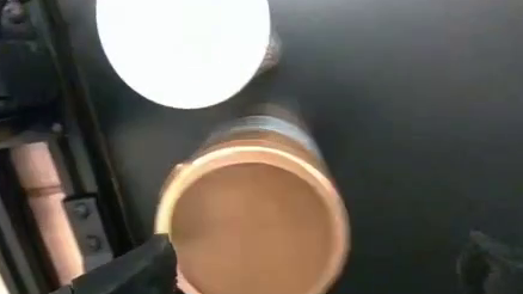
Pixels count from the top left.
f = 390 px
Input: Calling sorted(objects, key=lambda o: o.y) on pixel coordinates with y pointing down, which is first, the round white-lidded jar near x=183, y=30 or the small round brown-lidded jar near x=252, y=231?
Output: the round white-lidded jar
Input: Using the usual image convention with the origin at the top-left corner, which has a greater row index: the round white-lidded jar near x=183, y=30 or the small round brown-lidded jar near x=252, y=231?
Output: the small round brown-lidded jar
